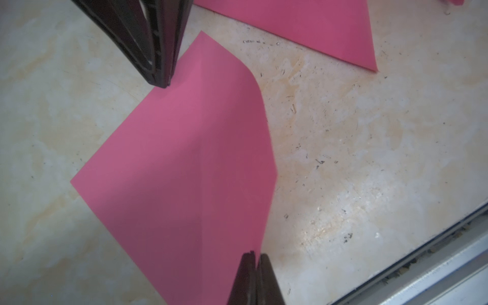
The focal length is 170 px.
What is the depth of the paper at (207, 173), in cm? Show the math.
Real size ≈ 16.7 cm
Opposite edges: (132, 259), (264, 109)
Size in the image = sqrt((264 - 132)^2 + (259 - 109)^2) = 200 px
Depth = focal length * real size / size in the image = 170 * 16.7 / 200 = 14.2 cm
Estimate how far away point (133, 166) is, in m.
0.152
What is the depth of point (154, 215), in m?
0.147
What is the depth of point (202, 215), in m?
0.146
